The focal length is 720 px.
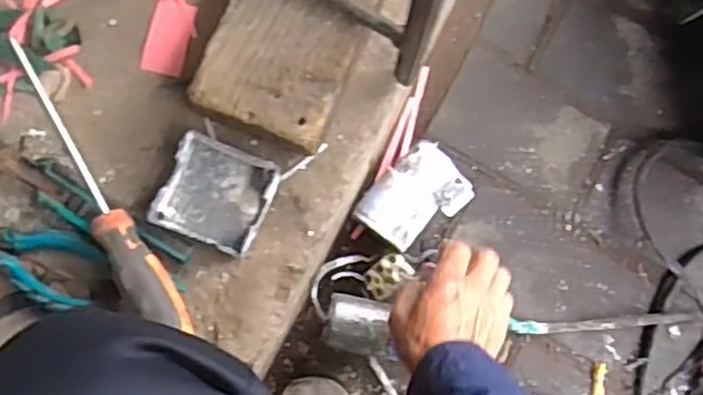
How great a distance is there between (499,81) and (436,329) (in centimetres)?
33.1

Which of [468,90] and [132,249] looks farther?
[468,90]

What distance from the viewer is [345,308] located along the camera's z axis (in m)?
0.70

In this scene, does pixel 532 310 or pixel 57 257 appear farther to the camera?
pixel 532 310

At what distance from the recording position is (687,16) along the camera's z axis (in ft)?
2.29

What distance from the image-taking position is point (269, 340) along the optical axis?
0.57 m

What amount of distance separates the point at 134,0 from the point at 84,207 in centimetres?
16.8

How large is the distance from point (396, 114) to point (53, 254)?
1.235 ft

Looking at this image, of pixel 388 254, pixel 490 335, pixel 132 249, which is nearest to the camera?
pixel 132 249

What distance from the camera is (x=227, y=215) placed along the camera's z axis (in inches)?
22.40

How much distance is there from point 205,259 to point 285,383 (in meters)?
0.22

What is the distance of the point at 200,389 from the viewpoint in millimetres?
320

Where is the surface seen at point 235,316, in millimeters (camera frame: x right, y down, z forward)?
(-88, 92, 566)

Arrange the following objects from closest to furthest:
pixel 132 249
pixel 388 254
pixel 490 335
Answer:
1. pixel 132 249
2. pixel 490 335
3. pixel 388 254

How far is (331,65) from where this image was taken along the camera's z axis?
0.52 meters

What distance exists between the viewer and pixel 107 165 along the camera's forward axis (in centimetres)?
57.1

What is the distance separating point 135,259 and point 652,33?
61.6 cm

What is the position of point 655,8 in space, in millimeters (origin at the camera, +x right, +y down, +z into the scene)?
(351, -219, 805)

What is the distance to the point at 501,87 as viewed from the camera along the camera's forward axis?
783 mm

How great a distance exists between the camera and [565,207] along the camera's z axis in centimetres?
77.5

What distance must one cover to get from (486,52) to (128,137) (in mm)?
399

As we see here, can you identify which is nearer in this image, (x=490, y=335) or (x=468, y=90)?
(x=490, y=335)

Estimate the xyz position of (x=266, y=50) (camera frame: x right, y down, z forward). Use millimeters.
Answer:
(-60, -105, 520)
